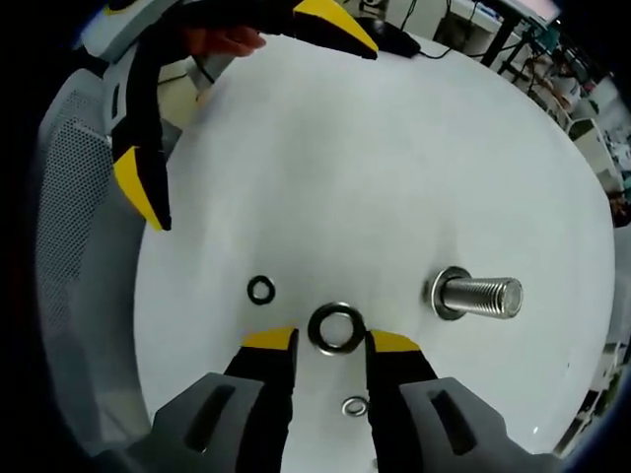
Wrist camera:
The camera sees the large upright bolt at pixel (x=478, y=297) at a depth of 0.076 meters.
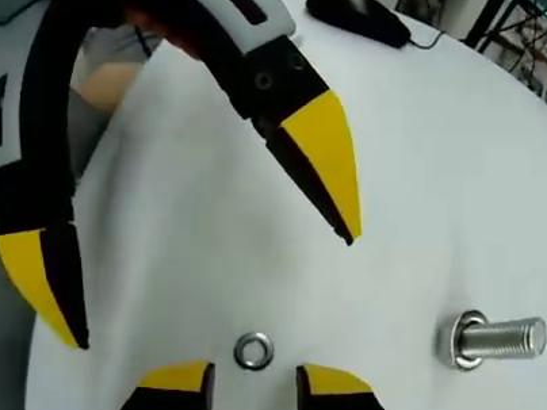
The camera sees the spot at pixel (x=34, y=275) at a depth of 0.066 meters.
